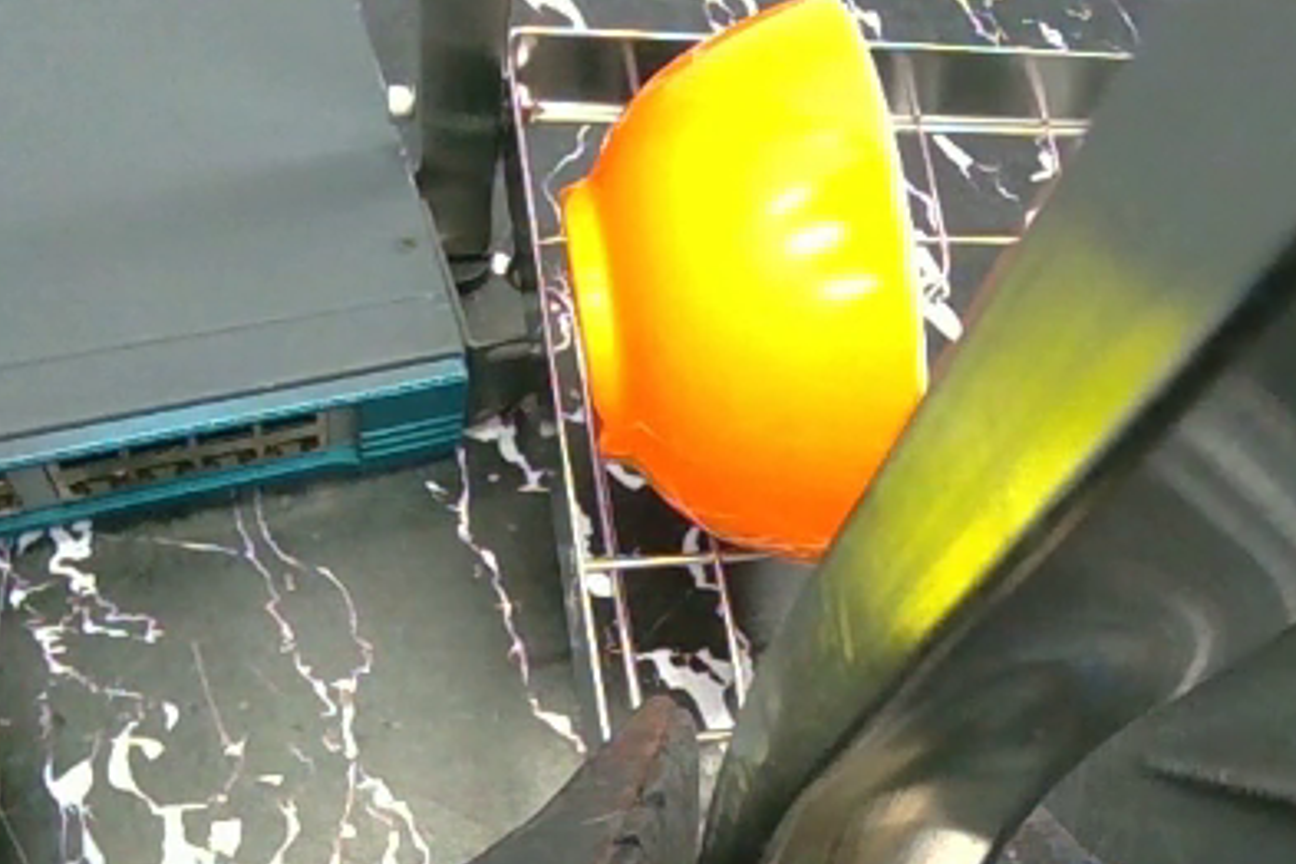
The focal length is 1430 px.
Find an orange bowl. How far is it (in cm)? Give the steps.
Location: (733, 216)
Edge pixels: (714, 39), (775, 550)
Apparent span = √((775 − 714)² + (550 − 39)²) = 515 px
Actual span ≈ 9.6 cm
Distance from the camera = focal length × actual span ÷ apparent span = 1430 × 9.6 ÷ 515 = 26.7 cm
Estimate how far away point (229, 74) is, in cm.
32.9
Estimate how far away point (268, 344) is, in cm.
31.0
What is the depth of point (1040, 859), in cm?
10.2
